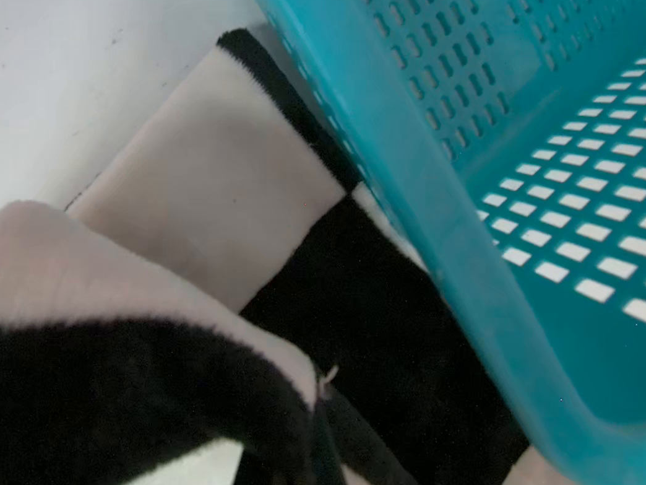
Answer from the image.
(1) Would you say point column 638, row 269 or point column 358, row 271 is farther from the camera?
Solution: point column 358, row 271
(2) Would you say point column 413, row 20 or point column 426, row 212 is farther from the camera?
Solution: point column 413, row 20
(3) Would you say point column 544, row 363 or point column 635, row 351 is farther from the camera?
Solution: point column 635, row 351
(4) How long would a straight line from point column 358, row 271 to point column 544, row 363 be? Report lengths in centimeters. No need to be exact. Digits only.
Solution: 10
(5) i need the depth for point column 142, row 75
Report lengths in centimeters. No need to be exact. Digits only.
Solution: 15
(6) Measure point column 638, row 269 to point column 142, row 75, straight line. Report lengths in centimeters. No need to be exact. Digits only.
Solution: 18
